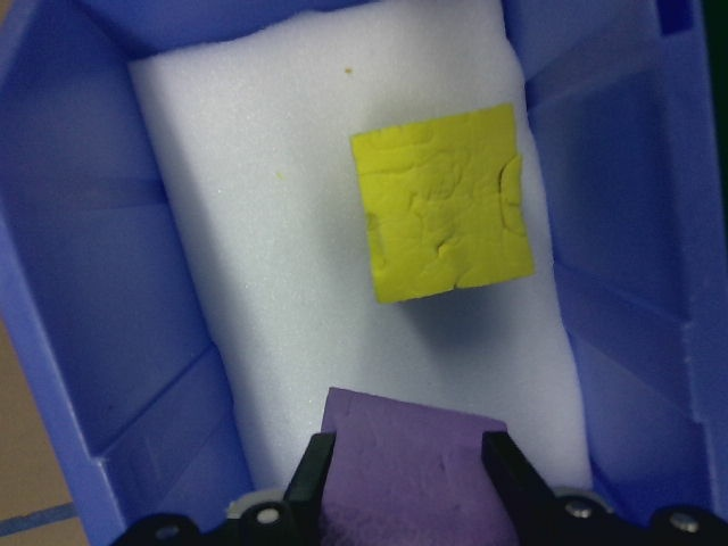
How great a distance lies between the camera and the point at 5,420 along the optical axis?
31.4cm

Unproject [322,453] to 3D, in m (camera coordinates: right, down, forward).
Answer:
(-0.012, 0.046, 0.136)

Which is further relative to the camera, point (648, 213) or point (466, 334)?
point (466, 334)

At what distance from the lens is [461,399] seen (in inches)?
10.26

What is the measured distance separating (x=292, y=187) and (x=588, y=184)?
126 mm

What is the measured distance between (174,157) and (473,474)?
0.187m

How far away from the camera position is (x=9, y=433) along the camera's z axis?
0.315m

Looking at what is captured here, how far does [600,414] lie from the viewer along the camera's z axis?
239mm

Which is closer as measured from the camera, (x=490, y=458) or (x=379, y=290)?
(x=490, y=458)

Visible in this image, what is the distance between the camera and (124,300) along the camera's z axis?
18.9 centimetres

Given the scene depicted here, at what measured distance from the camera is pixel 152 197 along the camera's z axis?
0.751 feet

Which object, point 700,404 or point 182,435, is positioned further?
point 182,435

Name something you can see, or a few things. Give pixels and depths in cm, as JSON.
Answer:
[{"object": "purple block", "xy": [410, 478], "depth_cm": 14.2}]

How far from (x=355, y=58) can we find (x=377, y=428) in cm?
16.0

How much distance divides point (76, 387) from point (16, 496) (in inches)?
9.37

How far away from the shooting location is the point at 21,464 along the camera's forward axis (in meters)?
0.319

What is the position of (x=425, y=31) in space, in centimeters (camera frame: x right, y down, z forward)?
(2.5, -10.6, 23.0)

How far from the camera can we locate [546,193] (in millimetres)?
241
